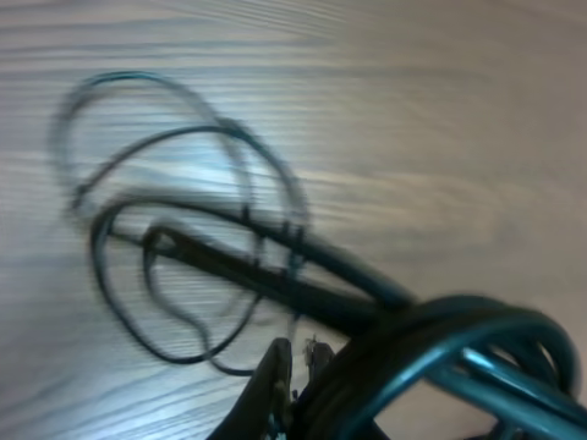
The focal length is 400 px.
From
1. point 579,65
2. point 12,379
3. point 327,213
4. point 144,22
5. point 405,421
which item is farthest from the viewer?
point 579,65

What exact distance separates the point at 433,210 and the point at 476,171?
0.073m

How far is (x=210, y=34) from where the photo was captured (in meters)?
0.331

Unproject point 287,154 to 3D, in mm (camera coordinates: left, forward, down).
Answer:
(5, 356, -58)

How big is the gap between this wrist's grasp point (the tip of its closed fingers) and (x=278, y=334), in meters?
0.269

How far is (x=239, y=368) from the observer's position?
34.3 cm

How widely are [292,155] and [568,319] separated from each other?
416 millimetres

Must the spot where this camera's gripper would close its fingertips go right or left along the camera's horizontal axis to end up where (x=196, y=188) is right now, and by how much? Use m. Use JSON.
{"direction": "left", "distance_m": 0.082}

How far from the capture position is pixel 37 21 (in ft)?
0.948

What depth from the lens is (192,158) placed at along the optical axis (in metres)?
0.327

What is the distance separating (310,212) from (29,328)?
233mm

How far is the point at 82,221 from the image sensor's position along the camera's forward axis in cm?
30.1

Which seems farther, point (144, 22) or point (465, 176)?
point (465, 176)

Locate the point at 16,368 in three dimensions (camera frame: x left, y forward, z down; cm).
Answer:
(19.7, 28.7, 10.6)

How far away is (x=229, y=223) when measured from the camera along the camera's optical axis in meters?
0.339

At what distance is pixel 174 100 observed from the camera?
0.322 m

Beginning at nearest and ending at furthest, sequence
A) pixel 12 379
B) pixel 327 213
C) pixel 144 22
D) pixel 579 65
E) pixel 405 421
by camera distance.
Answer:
pixel 12 379 → pixel 144 22 → pixel 327 213 → pixel 405 421 → pixel 579 65

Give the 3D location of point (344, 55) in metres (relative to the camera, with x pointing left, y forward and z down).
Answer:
(-0.048, 0.374, -0.156)

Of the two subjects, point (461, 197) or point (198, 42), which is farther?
point (461, 197)

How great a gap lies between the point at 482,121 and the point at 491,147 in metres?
0.031

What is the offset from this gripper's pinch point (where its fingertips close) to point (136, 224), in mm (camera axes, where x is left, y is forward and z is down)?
(124, 218, -31)

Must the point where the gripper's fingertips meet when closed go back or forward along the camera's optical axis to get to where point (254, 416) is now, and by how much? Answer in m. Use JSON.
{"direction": "back", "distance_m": 0.035}

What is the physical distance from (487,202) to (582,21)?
0.286 m

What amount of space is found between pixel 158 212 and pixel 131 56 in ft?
0.399

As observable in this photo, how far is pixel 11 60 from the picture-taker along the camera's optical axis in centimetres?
28.4

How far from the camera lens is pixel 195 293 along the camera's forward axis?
33.0 cm

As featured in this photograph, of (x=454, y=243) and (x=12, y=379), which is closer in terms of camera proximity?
(x=12, y=379)
